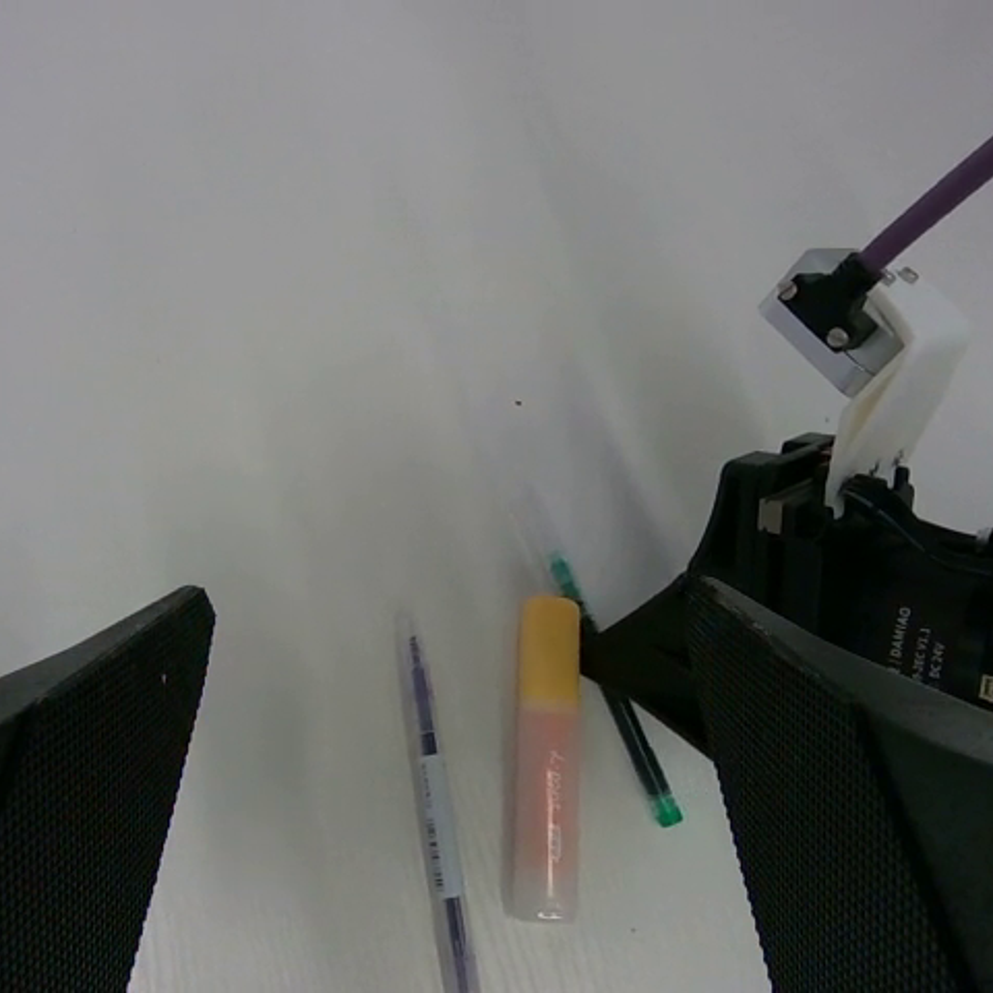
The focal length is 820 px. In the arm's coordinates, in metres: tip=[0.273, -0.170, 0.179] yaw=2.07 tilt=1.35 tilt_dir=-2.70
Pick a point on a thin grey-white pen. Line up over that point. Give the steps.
Thin grey-white pen: at (437, 807)
Spot straight below the gripper: (338, 750)
Offset right in the picture ≈ 0.037 m
Offset up in the picture ≈ -0.019 m
Picture right, in the arm's axes = (cos(yaw), sin(yaw)) = (cos(2.07), sin(2.07)) = (-0.479, 0.878)
Picture up, in the arm's axes = (-sin(yaw), cos(yaw)) = (-0.878, -0.479)
Move = offset right × picture right + offset up × picture up = 0.037 × (-0.479, 0.878) + (-0.019) × (-0.878, -0.479) = (-0.001, 0.042) m
New position = tip + move = (0.273, -0.170) + (-0.001, 0.042) = (0.272, -0.128) m
Distance to move = √((-0.001)² + 0.042²) = 0.042 m
Lined up to begin with (within 0.02 m)? 0.042 ≥ 0.02, so no
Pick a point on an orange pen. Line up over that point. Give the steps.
Orange pen: at (543, 807)
Spot straight below the gripper: (338, 750)
Offset right in the picture ≈ 0.075 m
Offset up in the picture ≈ -0.019 m
Picture right, in the arm's axes = (cos(yaw), sin(yaw)) = (cos(2.07), sin(2.07)) = (-0.479, 0.878)
Picture up, in the arm's axes = (-sin(yaw), cos(yaw)) = (-0.878, -0.479)
Move = offset right × picture right + offset up × picture up = 0.075 × (-0.479, 0.878) + (-0.019) × (-0.878, -0.479) = (-0.019, 0.075) m
New position = tip + move = (0.273, -0.170) + (-0.019, 0.075) = (0.254, -0.095) m
Distance to move = √((-0.019)² + 0.075²) = 0.077 m
Lined up to begin with (within 0.02 m)? 0.077 ≥ 0.02, so no
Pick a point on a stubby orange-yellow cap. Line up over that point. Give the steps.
Stubby orange-yellow cap: at (549, 646)
Spot straight below the gripper: (338, 750)
Offset right in the picture ≈ 0.078 m
Offset up in the picture ≈ 0.039 m
Picture right, in the arm's axes = (cos(yaw), sin(yaw)) = (cos(2.07), sin(2.07)) = (-0.479, 0.878)
Picture up, in the arm's axes = (-sin(yaw), cos(yaw)) = (-0.878, -0.479)
Move = offset right × picture right + offset up × picture up = 0.078 × (-0.479, 0.878) + 0.039 × (-0.878, -0.479) = (-0.072, 0.050) m
New position = tip + move = (0.273, -0.170) + (-0.072, 0.050) = (0.201, -0.120) m
Distance to move = √((-0.072)² + 0.050²) = 0.088 m
Lined up to begin with (within 0.02 m)? 0.088 ≥ 0.02, so no
